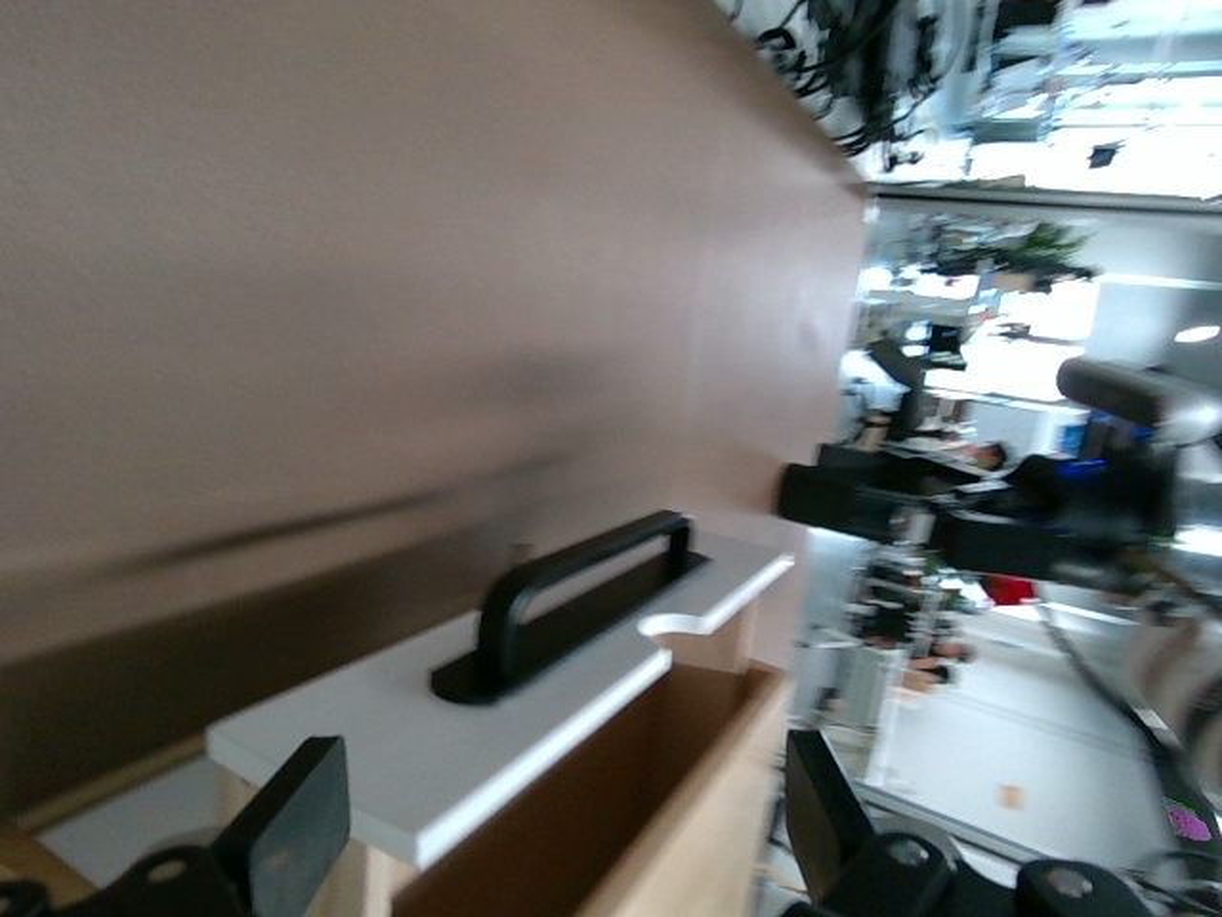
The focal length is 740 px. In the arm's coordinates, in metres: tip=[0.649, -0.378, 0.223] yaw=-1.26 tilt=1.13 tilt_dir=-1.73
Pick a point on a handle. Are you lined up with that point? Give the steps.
Handle: at (510, 593)
Going straight down, the gripper lands at: (18, 509)
Gap right in the picture ≈ 0.069 m
Gap up in the picture ≈ -0.031 m
Picture right, in the arm's axes = (cos(yaw), sin(yaw)) = (cos(-1.26), sin(-1.26)) = (0.306, -0.952)
Picture up, in the arm's axes = (-sin(yaw), cos(yaw)) = (0.952, 0.306)
Move = gap right · picture right + gap up · picture up = 0.069 · (0.306, -0.952) + (-0.031) · (0.952, 0.306) = (-0.008, -0.075) m
New position = tip + move = (0.649, -0.378) + (-0.008, -0.075) = (0.641, -0.453) m
Length of the move = √((-0.008)² + (-0.075)²) = 0.075 m
Lined up (within 0.02 m)? 0.075 ≥ 0.02, so no
